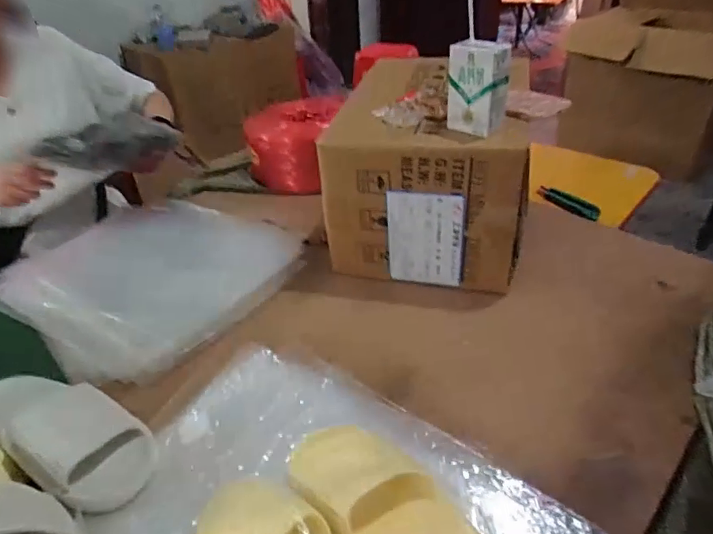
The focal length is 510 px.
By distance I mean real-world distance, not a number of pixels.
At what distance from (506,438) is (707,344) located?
278 millimetres

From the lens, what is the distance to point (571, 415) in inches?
23.07

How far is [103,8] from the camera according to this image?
6.815 ft

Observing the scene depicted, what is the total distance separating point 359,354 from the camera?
74.1 centimetres

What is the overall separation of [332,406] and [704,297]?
0.50 m

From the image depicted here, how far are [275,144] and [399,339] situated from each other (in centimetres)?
50.6

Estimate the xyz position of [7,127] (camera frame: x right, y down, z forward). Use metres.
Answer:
(-0.677, -0.271, 0.980)

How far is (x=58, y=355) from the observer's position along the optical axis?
68.9cm

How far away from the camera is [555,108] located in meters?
0.67

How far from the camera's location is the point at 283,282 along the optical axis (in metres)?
0.80

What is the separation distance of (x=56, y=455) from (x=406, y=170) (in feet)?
1.66

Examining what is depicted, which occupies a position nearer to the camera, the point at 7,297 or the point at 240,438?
the point at 240,438

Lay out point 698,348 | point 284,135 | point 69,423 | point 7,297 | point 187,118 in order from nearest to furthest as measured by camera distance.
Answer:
1. point 69,423
2. point 698,348
3. point 7,297
4. point 284,135
5. point 187,118

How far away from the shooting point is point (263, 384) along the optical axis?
616 mm

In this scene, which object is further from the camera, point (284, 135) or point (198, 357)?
point (284, 135)

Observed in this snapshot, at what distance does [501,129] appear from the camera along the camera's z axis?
25.26 inches

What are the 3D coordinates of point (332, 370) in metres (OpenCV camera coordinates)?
(-0.029, 0.126, 0.617)

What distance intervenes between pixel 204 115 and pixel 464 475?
2.00 metres

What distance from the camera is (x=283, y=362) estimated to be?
25.08 inches

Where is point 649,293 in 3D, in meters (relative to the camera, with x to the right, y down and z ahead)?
(0.417, 0.038, 0.720)

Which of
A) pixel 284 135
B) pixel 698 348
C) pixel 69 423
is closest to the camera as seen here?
pixel 69 423

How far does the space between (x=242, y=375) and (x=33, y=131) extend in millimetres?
744

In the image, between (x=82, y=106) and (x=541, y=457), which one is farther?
(x=82, y=106)
